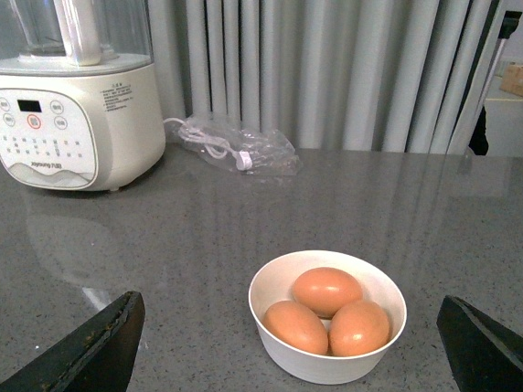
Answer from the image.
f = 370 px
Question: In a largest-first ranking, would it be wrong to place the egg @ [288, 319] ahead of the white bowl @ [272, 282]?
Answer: Yes

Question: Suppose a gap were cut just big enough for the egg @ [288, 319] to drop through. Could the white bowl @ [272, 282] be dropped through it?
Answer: No

